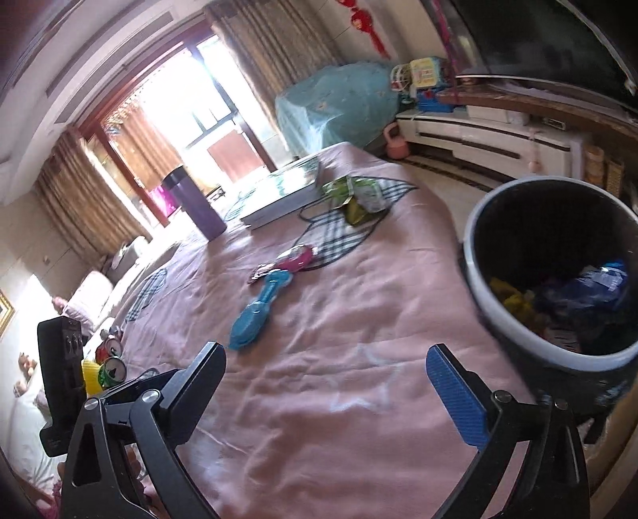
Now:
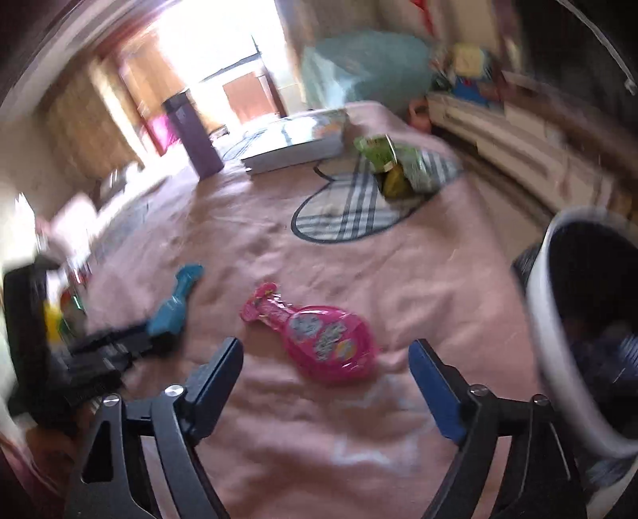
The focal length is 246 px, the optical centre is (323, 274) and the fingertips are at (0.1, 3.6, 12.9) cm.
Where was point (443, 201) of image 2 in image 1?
[394, 215]
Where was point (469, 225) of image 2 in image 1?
[412, 228]
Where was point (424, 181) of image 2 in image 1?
[378, 203]
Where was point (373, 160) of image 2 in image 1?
[338, 198]
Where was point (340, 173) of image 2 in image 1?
[318, 214]
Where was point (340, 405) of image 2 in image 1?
[332, 372]
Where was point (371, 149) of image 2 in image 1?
[336, 190]
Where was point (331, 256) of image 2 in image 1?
[316, 278]
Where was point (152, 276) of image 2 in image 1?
[182, 323]
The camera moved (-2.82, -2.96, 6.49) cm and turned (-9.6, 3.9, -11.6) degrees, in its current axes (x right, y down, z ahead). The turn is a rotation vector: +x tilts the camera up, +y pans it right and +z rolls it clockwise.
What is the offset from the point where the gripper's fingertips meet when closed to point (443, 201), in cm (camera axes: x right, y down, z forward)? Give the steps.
Match in image 1: (394, 215)
Lens distortion: too large to triangulate
Depth by eye: about 19.2 cm
Right of the camera: about 10.6 cm
Down from the camera: about -6.4 cm
Offset = (right, down, depth) - fingertips = (10.6, -6.4, 19.2) - (0.1, 3.6, 12.9) = (10.5, -10.0, 6.3) cm
Between the fingers? no
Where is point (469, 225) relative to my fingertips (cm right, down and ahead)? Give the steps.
Match in image 1: (412, 228)
Lens distortion: too large to triangulate
Depth by eye: about 16.6 cm
Right of the camera: about 11.4 cm
Down from the camera: about -3.8 cm
Offset = (right, down, depth) - fingertips = (11.4, -3.8, 16.6) - (0.1, 3.6, 12.9) = (11.3, -7.4, 3.7) cm
Between the fingers? no
